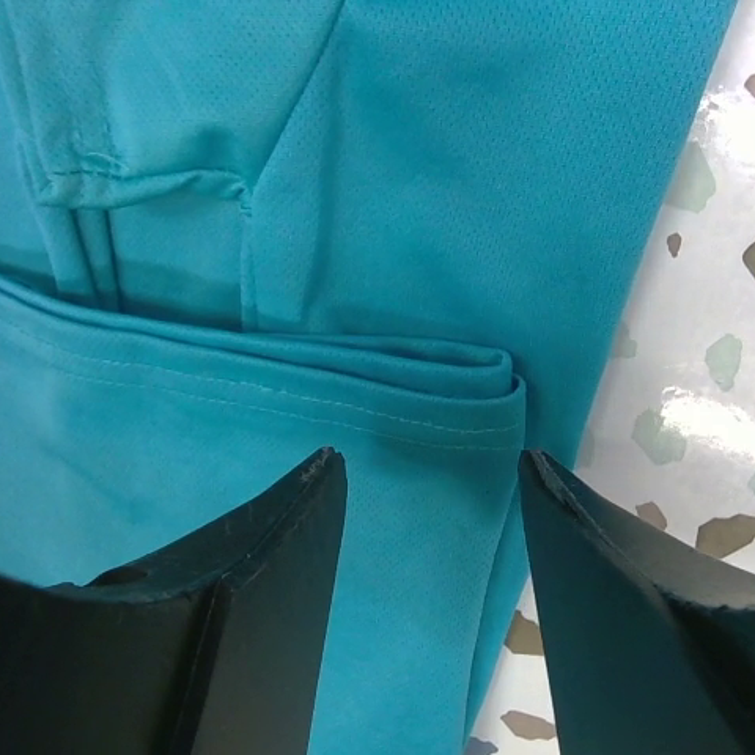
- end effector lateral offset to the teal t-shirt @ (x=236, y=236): left: 5 cm
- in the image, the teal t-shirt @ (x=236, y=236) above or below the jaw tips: above
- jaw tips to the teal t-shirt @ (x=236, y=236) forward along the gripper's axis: 5 cm
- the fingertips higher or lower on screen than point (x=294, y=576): higher
